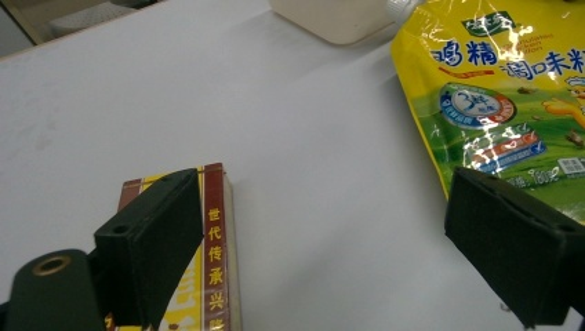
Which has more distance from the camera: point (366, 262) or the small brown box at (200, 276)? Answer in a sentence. Seen from the camera, of the small brown box at (200, 276) and point (366, 262) the further one is point (366, 262).
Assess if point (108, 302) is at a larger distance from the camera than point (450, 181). No
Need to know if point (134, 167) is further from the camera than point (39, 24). No
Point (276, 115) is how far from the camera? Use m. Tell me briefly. Point (276, 115) appears at a camera distance of 0.233 m.
